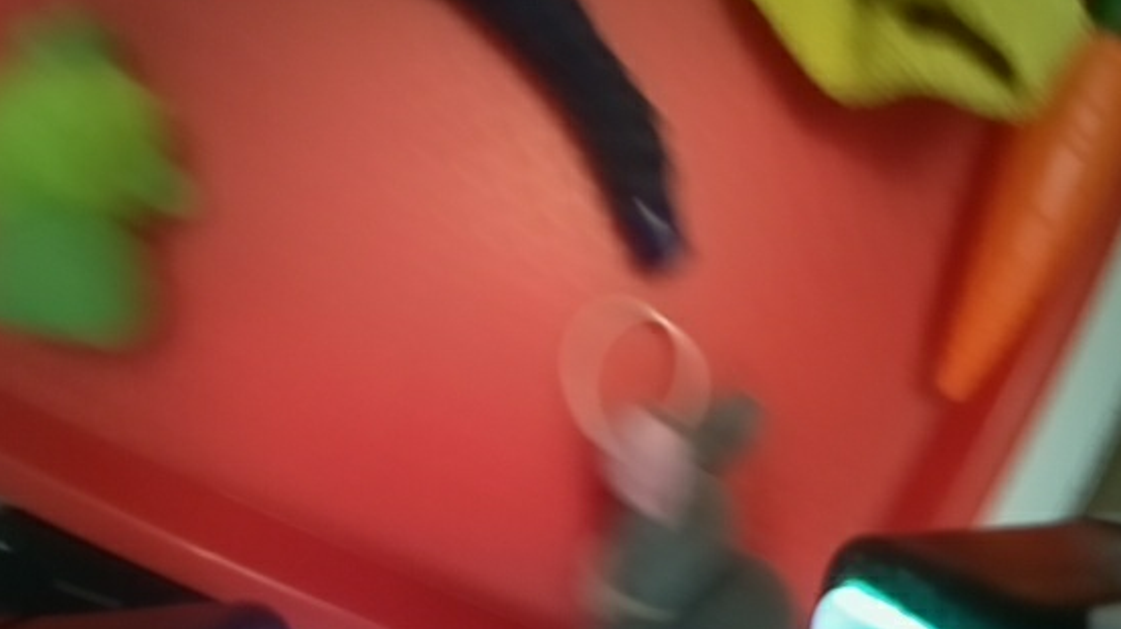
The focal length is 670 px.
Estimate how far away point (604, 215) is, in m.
0.18
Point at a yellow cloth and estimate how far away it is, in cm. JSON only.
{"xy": [893, 5], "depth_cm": 16.3}
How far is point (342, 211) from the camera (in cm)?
17.1
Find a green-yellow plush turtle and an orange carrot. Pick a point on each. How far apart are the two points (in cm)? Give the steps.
Green-yellow plush turtle: pixel (65, 164), depth: about 14.5 cm
Orange carrot: pixel (1063, 164), depth: about 16.6 cm
Gap across the image: about 24.8 cm
Depth gap = 16.6 - 14.5 = 2.1 cm
Straight-line distance = sqrt(gap across the image^2 + depth gap^2) = sqrt(24.8^2 + 2.1^2) = 24.9 cm
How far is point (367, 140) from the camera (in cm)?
16.9
